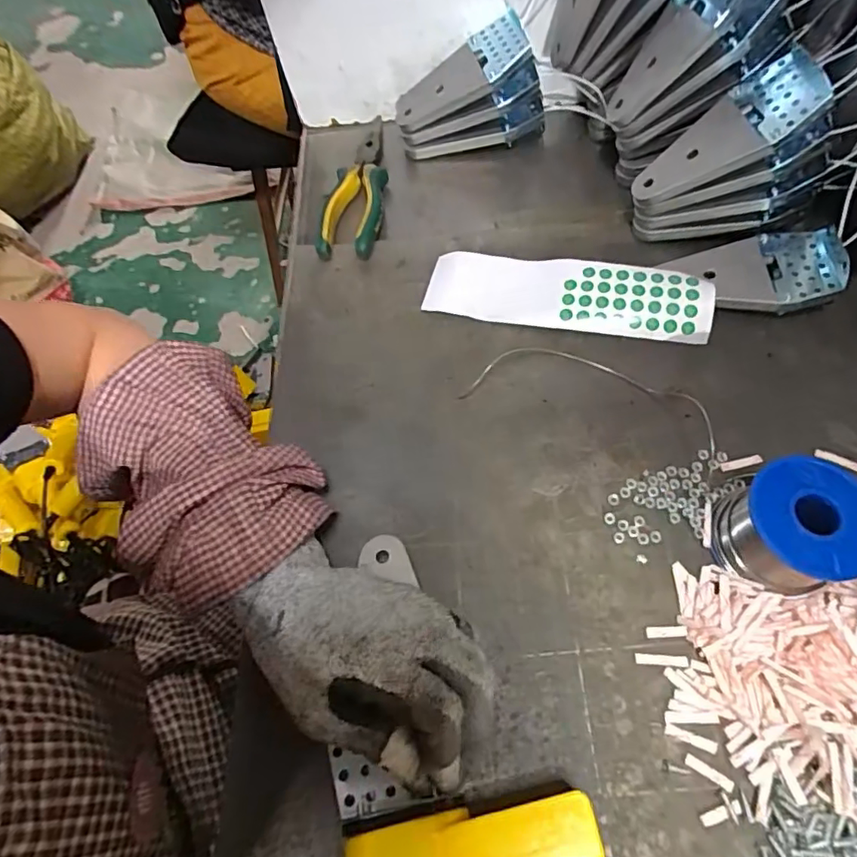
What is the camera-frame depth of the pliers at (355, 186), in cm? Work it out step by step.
Opposite edges: (381, 120), (356, 254)
Physical size across the view ≈ 12.8 cm
Size in pixels = √((381 − 356)² + (254 − 120)²) = 136 px
Focal length ≈ 540 px
Depth = focal length × physical size ÷ size in pixels = 540 × 12.8 ÷ 136 = 50.8 cm
